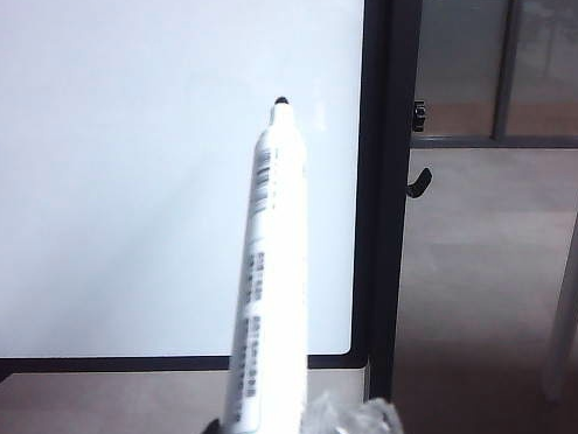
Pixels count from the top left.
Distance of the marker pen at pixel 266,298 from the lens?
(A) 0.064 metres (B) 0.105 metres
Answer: B
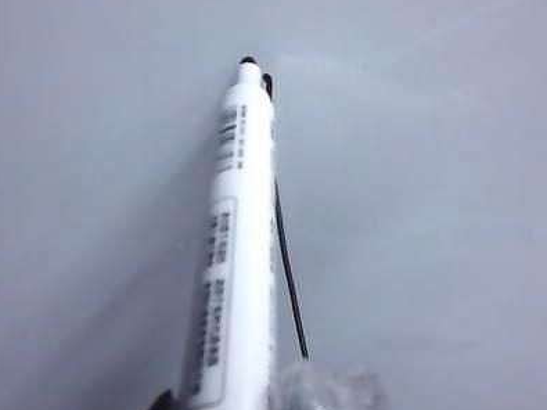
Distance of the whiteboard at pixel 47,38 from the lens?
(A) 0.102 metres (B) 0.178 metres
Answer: B
